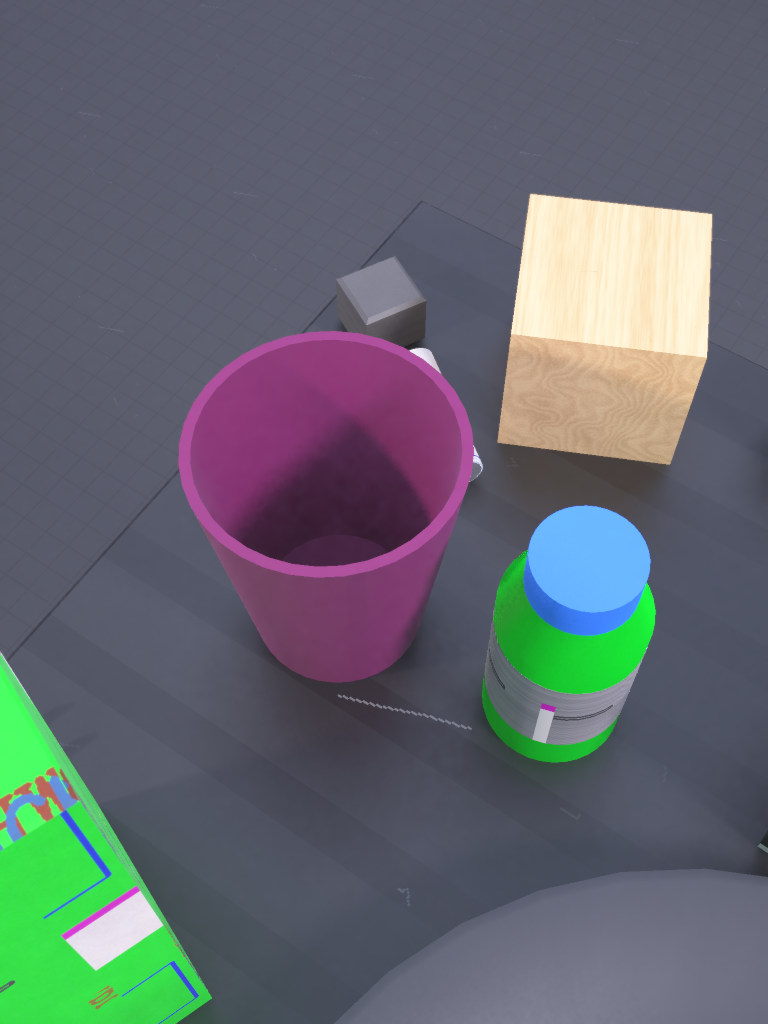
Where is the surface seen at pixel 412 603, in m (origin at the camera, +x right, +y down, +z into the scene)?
(0.008, 0.025, 0.350)

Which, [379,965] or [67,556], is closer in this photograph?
[379,965]

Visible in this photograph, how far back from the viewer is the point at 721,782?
37.3 centimetres

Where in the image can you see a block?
(607, 328)

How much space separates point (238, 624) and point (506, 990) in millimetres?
139

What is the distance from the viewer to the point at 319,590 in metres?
0.314

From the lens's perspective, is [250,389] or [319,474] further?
[319,474]

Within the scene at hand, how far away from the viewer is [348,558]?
0.408 meters

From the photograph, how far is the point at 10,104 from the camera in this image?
1.610 meters

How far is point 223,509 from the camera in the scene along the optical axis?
1.167ft

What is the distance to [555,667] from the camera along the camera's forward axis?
1.059 ft

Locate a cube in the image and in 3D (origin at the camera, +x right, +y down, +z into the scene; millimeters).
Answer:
[382, 303], at (-1, -72, 437)

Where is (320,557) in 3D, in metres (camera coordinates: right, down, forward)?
(-0.020, 0.015, 0.408)

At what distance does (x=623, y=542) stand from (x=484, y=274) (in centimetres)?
18.9

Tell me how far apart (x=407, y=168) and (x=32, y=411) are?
54.5 cm

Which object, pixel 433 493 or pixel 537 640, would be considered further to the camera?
pixel 433 493

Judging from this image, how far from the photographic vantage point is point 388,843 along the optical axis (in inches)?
14.34

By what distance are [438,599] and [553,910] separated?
4.30 inches

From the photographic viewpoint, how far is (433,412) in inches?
13.53
